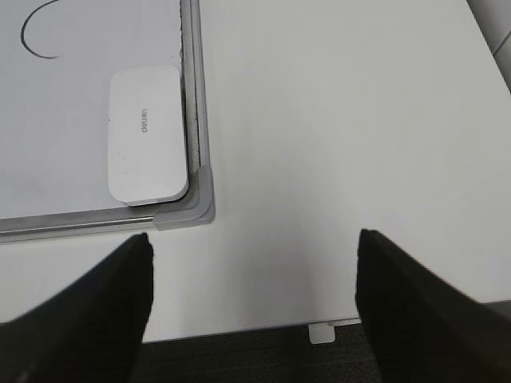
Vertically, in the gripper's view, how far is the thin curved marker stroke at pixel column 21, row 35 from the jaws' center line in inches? 1.5 inches up
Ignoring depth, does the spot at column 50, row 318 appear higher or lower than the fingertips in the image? lower
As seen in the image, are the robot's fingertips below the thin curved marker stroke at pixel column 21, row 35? yes
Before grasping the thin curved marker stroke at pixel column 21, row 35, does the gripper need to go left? yes
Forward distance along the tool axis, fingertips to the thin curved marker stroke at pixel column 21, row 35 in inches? about 13.4 inches
